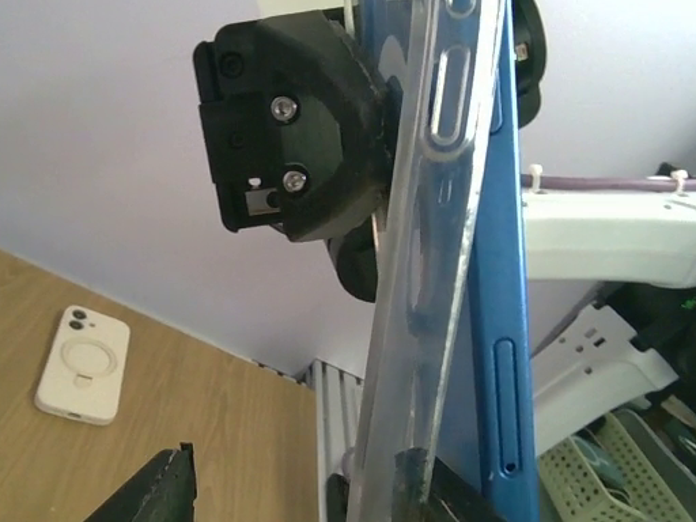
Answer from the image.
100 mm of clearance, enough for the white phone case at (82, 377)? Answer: Yes
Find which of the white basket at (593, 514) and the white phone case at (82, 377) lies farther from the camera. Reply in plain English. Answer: The white basket is farther.
